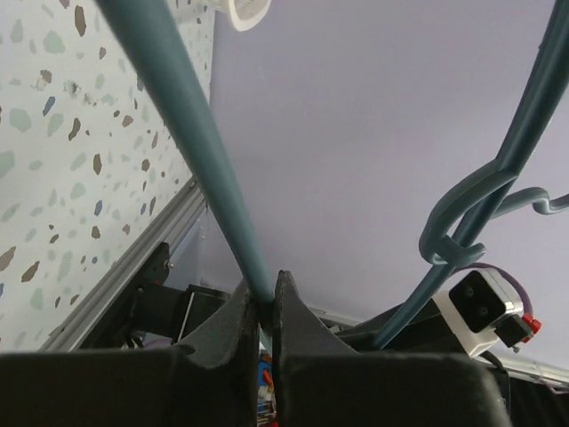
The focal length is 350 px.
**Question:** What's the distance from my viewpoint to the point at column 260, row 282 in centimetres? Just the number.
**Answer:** 9.9

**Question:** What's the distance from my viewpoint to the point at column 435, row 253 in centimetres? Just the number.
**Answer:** 14.0

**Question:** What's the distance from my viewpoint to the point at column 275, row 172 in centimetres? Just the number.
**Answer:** 66.3

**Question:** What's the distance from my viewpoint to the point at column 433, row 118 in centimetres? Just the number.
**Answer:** 56.5

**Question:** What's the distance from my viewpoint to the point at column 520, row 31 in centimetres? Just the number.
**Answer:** 49.1

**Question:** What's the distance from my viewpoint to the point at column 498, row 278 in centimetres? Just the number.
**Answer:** 28.6

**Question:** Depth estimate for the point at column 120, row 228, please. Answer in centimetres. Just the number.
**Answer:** 39.6

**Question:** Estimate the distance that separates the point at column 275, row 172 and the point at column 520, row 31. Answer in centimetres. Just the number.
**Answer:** 43.7

